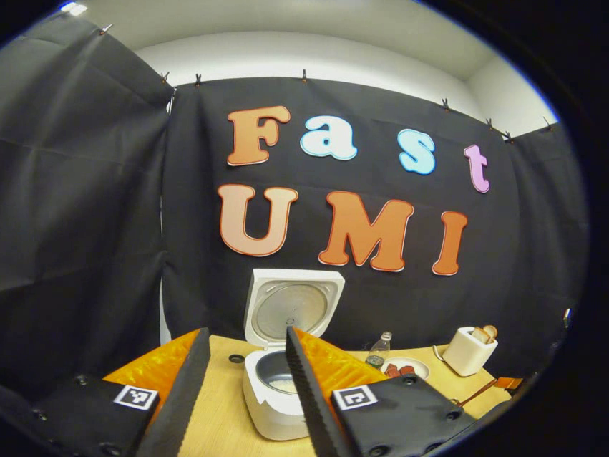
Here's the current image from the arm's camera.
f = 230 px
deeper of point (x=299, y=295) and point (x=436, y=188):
point (x=436, y=188)
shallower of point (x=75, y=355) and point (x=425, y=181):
point (x=75, y=355)
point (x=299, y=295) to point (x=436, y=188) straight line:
32.4 in
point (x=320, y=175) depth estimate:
35.3 in
